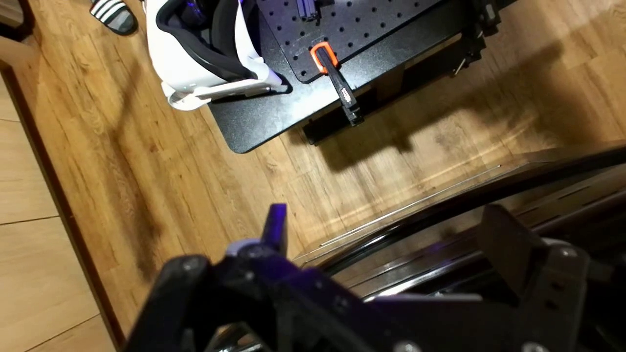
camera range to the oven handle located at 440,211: 1.4 ft.
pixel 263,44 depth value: 1.8 ft.
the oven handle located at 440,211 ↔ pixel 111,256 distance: 4.7 ft.
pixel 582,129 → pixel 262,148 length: 3.7 ft.
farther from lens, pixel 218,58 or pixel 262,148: Pixel 262,148.
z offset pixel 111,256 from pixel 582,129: 0.8 ft.
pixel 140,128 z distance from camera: 4.7 ft.
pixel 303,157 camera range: 4.5 ft.
